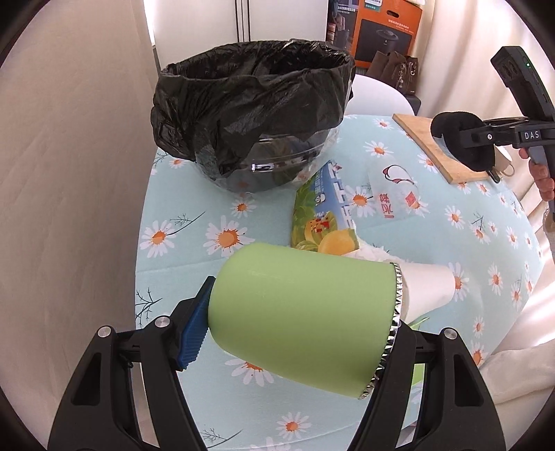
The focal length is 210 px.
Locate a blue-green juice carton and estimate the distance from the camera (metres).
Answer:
(323, 215), 0.214 metres

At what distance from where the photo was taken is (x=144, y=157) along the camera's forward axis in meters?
0.695

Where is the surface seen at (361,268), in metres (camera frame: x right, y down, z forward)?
(0.036, 0.018, 0.084)

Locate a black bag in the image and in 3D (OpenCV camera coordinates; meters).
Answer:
(253,104), at (-0.019, -0.099, 0.155)

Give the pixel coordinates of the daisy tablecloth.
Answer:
(180, 239)

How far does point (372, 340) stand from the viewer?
6.3 centimetres

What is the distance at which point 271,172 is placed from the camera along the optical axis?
0.806ft

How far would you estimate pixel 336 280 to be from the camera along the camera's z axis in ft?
0.264

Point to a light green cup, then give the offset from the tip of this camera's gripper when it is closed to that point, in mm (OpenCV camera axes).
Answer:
(305, 316), offset (11, -1, -55)

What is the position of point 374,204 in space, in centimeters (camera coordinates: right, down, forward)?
(14.9, -3.2, 30.1)

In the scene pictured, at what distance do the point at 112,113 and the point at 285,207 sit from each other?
24.85 inches

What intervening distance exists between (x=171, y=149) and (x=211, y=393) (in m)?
0.280

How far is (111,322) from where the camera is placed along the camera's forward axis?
1.136 feet

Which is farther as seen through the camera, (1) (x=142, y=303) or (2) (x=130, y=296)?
(2) (x=130, y=296)

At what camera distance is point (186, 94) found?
15.6 cm

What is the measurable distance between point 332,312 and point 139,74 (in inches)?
41.35

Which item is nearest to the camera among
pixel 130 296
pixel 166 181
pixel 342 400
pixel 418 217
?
pixel 342 400

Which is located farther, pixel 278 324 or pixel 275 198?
pixel 275 198

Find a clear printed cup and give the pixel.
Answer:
(395, 191)

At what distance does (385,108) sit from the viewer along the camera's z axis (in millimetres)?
490

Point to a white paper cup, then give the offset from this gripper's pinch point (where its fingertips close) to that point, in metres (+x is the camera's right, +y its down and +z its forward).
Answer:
[427,288], offset (0.159, 0.032, 0.047)

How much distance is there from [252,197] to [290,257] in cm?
22.1

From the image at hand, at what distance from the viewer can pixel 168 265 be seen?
24.7cm
